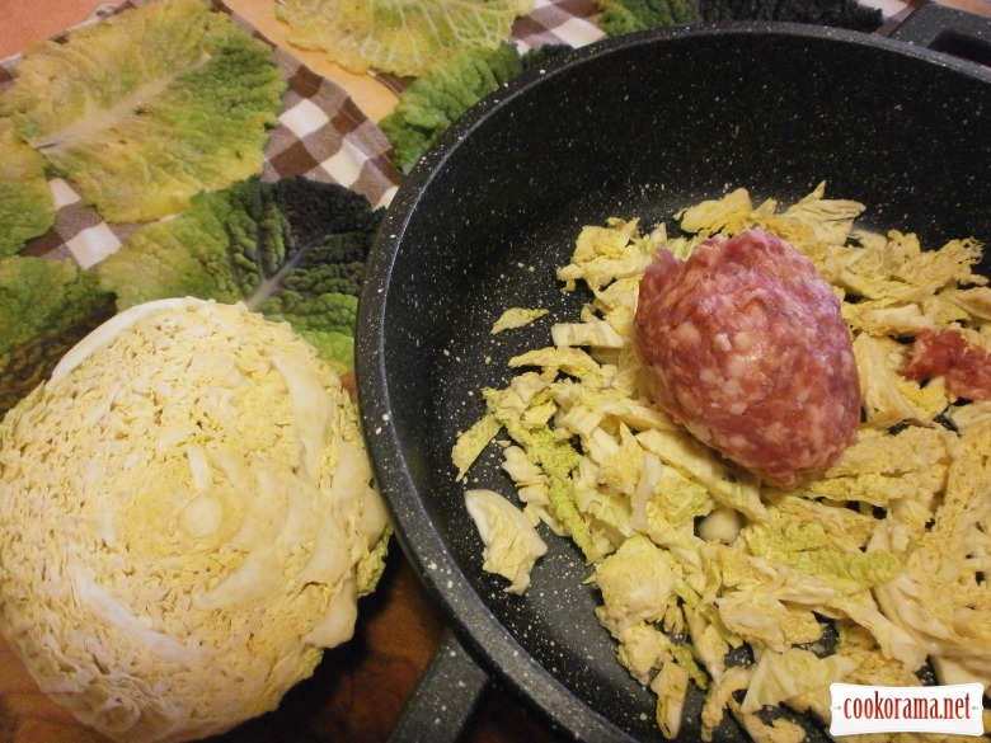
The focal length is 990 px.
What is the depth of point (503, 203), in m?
0.432
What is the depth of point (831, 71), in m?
0.434
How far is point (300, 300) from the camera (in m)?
0.464
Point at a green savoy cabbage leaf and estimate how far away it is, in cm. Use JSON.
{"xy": [259, 258], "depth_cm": 46.9}
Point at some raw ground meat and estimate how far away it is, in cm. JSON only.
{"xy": [750, 354], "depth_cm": 34.5}
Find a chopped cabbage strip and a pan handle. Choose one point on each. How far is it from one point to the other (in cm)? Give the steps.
Chopped cabbage strip: pixel (505, 537), depth ~ 37.4 cm
Pan handle: pixel (442, 697), depth ~ 31.3 cm
Gap in the image plane ~ 4.5 cm
Depth gap = 37.4 - 31.3 = 6.1 cm
Straight-line distance = sqrt(gap in the image plane**2 + depth gap**2) = sqrt(4.5**2 + 6.1**2) = 7.6 cm
